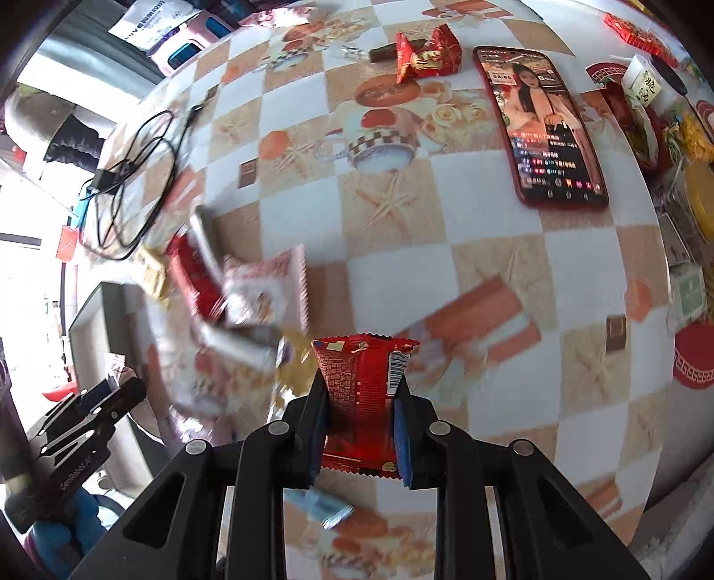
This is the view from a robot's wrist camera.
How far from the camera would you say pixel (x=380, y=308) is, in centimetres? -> It's roughly 19 centimetres from the lens.
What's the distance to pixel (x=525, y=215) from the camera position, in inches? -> 6 inches from the camera.
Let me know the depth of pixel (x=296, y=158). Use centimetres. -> Roughly 21 centimetres.
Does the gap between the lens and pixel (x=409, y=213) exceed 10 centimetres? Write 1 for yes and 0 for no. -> 1
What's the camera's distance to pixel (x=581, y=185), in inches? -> Its depth is about 6 inches.
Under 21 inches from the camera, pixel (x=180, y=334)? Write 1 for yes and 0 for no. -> 1
